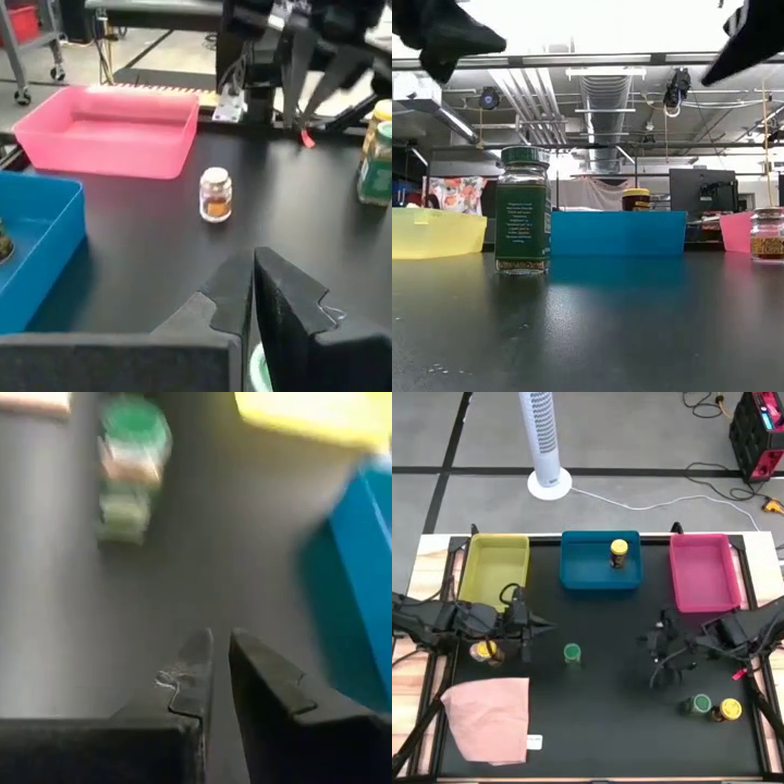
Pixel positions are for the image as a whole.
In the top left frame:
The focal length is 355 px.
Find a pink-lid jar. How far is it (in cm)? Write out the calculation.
Position in the image: (217, 196)
Edges: (215, 167), (215, 222)
Size in the image = 222 − 167 = 55 px
True size ≈ 7.2 cm
Depth = focal length × true size ÷ size in the image = 355 × 7.2 ÷ 55 = 46.5 cm
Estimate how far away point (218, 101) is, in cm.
73.2
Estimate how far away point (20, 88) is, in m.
2.787
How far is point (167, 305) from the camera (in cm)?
35.9
